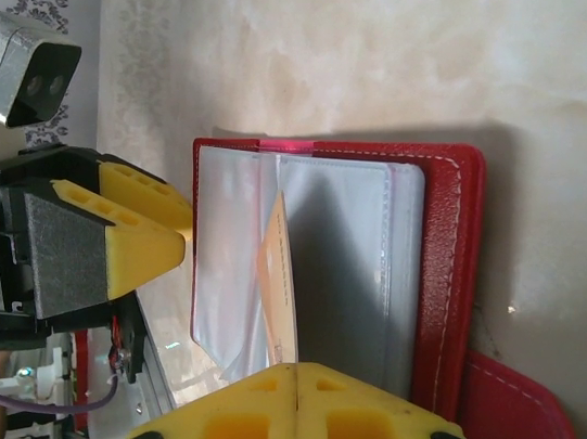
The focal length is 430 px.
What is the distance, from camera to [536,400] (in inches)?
2.95

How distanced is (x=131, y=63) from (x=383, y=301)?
37.4 centimetres

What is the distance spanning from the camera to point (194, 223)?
0.209 metres

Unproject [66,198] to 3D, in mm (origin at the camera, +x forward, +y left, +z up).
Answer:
(184, 98, 9)

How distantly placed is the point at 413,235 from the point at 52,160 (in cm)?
20.4

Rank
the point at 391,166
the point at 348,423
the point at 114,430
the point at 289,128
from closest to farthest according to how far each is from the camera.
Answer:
the point at 348,423, the point at 391,166, the point at 289,128, the point at 114,430

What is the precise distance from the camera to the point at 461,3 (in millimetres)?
88

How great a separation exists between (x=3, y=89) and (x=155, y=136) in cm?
14.3

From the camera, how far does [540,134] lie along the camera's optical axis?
0.246 ft

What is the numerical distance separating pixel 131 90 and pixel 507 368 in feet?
1.293

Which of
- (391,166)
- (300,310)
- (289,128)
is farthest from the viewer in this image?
(289,128)

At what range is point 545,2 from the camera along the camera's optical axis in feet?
0.242

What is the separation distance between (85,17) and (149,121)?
36.9cm

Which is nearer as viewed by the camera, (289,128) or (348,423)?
(348,423)

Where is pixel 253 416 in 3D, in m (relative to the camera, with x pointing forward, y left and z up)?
(0.070, 0.007, -0.033)

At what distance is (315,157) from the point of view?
0.123 m

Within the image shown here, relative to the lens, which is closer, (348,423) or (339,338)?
(348,423)

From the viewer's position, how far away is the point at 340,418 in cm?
7.0

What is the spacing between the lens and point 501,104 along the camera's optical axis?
0.266ft

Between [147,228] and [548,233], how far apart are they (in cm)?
16.5

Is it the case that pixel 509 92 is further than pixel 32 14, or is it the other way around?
pixel 32 14

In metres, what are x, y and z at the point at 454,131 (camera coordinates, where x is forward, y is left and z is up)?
(0.091, -0.034, 0.019)

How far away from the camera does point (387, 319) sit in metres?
0.096
